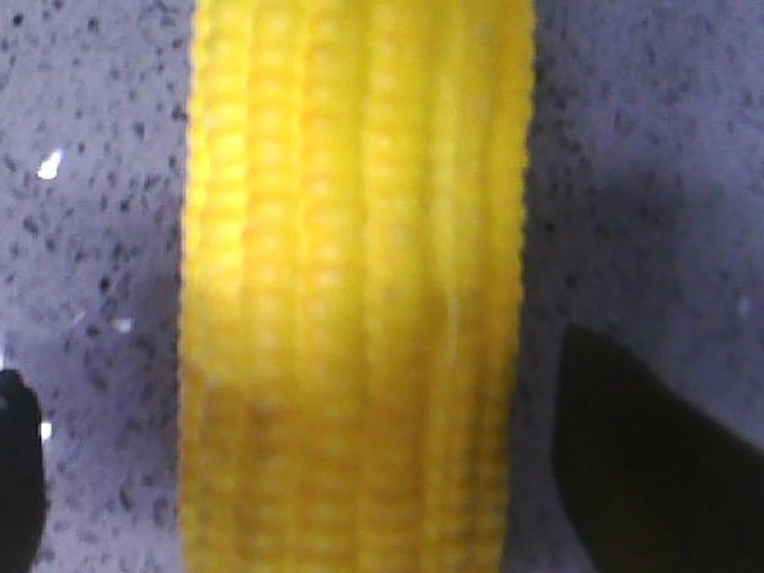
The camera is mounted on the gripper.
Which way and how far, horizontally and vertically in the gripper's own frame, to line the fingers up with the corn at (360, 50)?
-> 6 millimetres to the right, 50 millimetres up
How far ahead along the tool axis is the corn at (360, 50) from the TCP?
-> 10 millimetres
